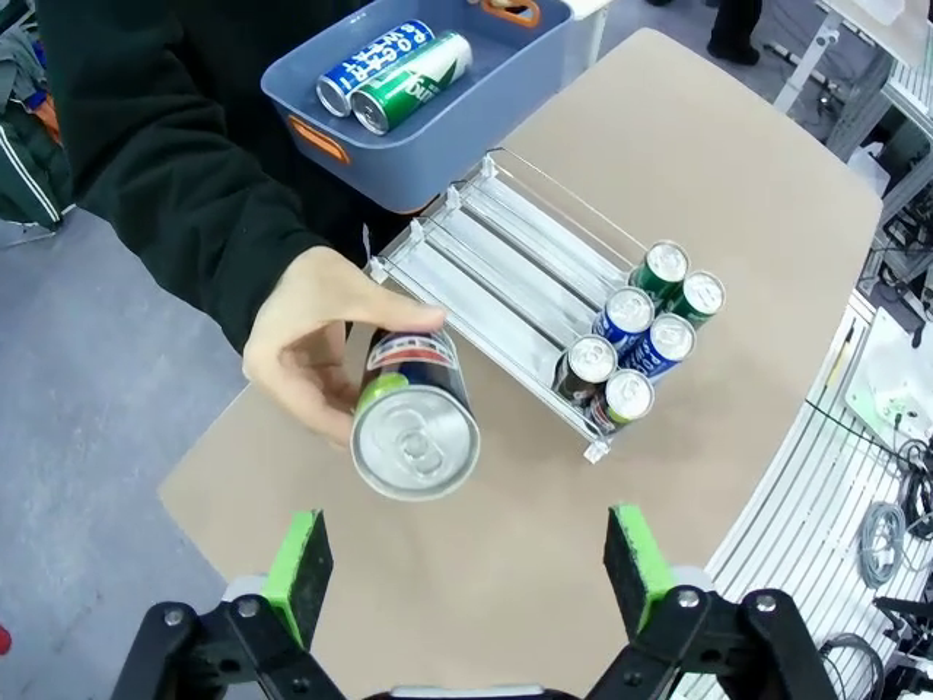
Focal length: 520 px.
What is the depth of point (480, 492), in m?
0.610
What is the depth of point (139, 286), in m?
1.655
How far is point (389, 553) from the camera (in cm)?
58.6
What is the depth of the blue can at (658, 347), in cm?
53.2
